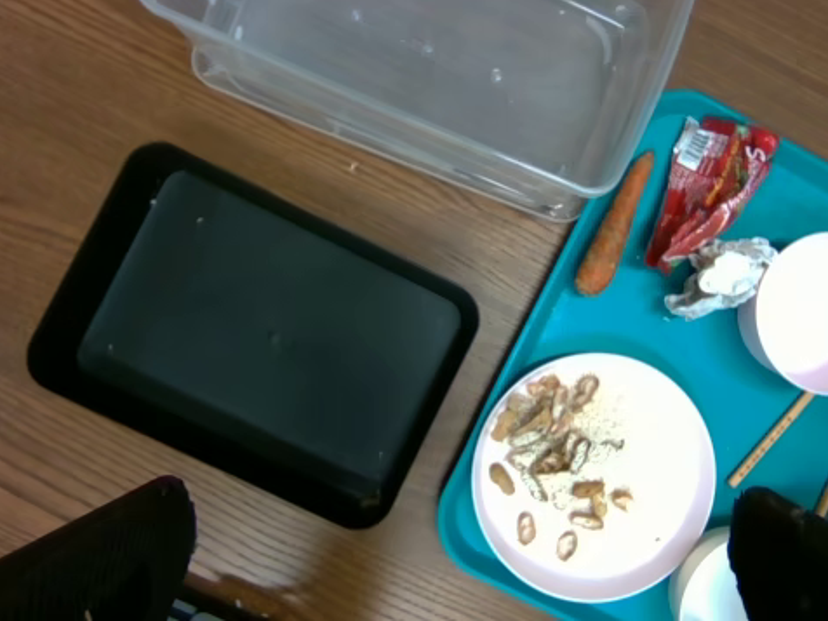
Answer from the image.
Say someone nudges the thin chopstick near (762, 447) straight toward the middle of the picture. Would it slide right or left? left
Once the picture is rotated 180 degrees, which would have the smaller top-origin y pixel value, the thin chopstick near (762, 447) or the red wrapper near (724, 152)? the thin chopstick
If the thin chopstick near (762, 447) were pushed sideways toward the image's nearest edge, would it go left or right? right
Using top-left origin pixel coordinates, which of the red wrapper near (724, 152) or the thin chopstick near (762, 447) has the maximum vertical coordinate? the thin chopstick
